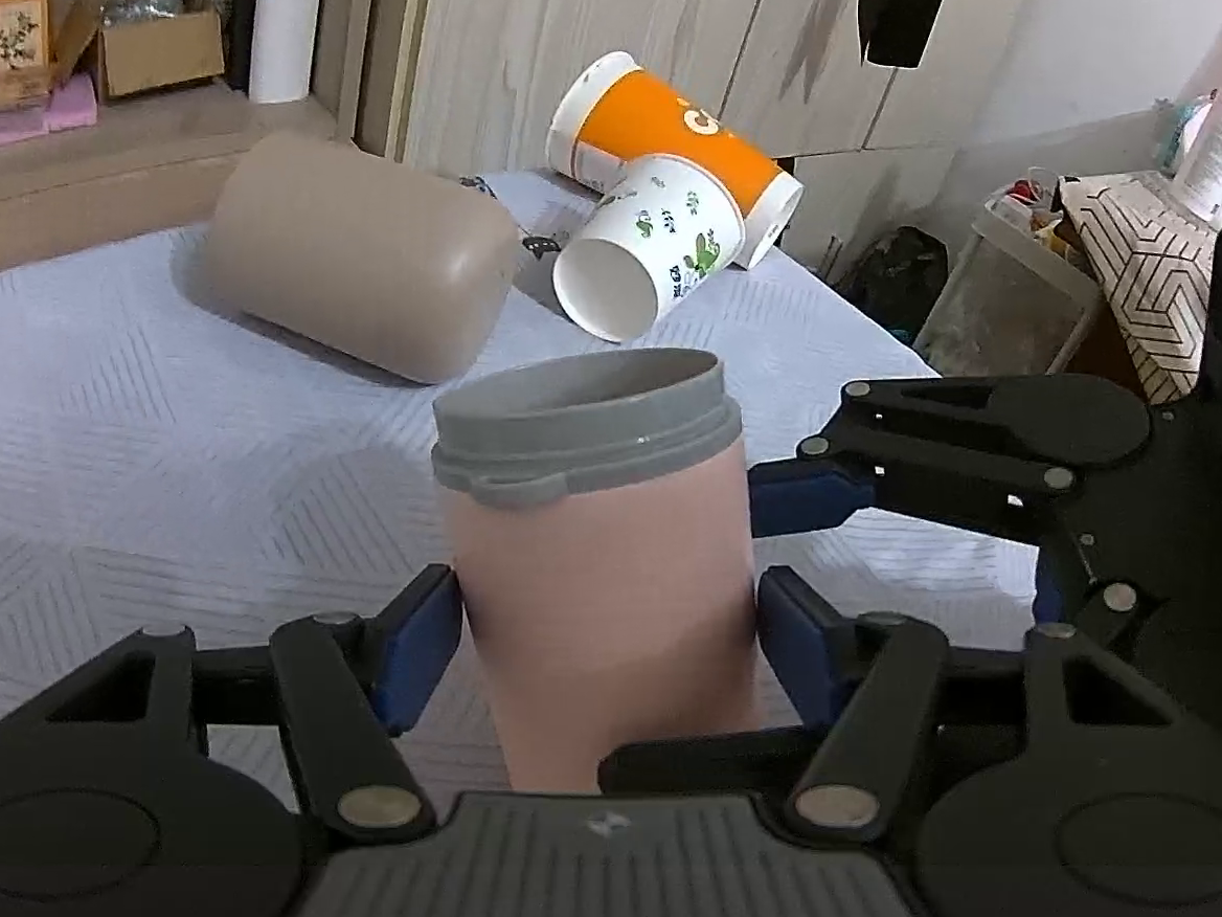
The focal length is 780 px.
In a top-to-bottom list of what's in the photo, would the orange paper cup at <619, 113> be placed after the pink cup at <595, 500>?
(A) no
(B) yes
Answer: (A) no
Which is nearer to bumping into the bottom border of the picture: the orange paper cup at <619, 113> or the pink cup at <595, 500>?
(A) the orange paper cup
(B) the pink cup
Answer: (B) the pink cup
